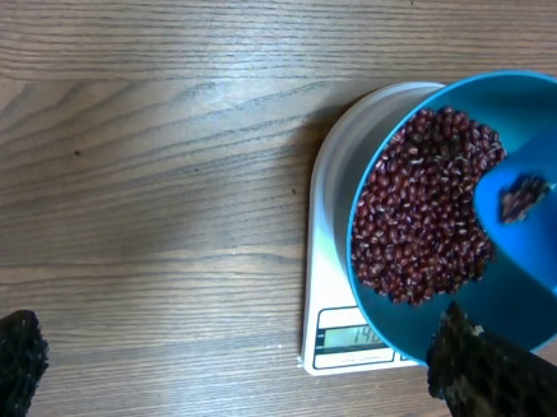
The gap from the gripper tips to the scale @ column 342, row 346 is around 9.9 inches.
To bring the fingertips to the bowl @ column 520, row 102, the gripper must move 6.4 inches to the right, 0.5 inches up and 6.6 inches forward.
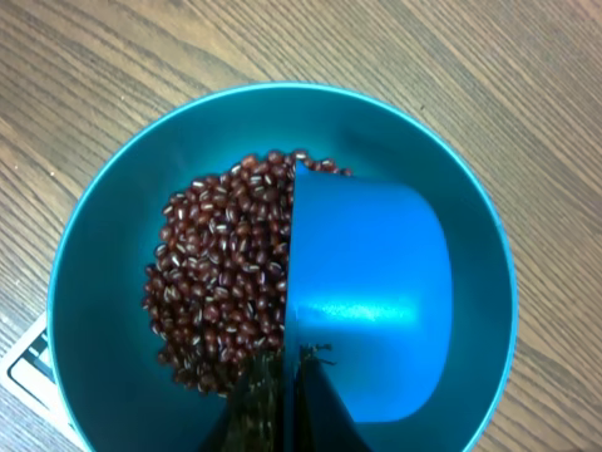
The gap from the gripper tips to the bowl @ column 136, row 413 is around 4.1 inches.
